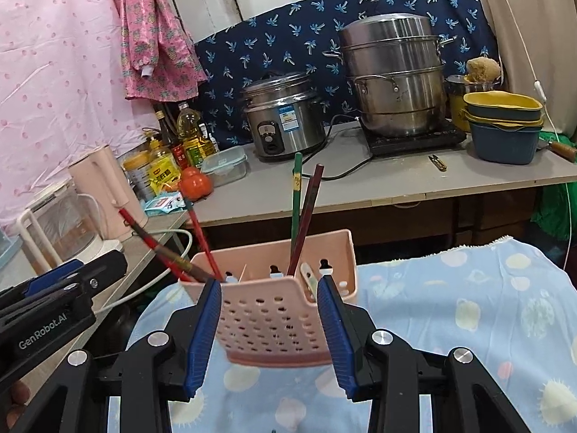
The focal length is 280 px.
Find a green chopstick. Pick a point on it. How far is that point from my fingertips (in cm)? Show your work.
Where the fingertips would meet: at (271, 293), depth ≈ 12.9 cm
Green chopstick: at (298, 156), depth ≈ 28.5 cm
Forward = object depth - fingertip depth = 28.5 - 12.9 = 15.6 cm
Right of the fingertips ≈ 2.9 cm
Down from the fingertips ≈ -9.9 cm
Total distance = sqrt(forward^2 + right^2 + down^2) = sqrt(15.6^2 + 2.9^2 + (-9.9)^2) = 18.7 cm
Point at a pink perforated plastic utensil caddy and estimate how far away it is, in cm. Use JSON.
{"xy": [268, 325], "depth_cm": 28.4}
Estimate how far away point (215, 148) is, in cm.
110.0
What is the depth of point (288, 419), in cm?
24.7
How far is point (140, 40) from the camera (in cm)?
81.9
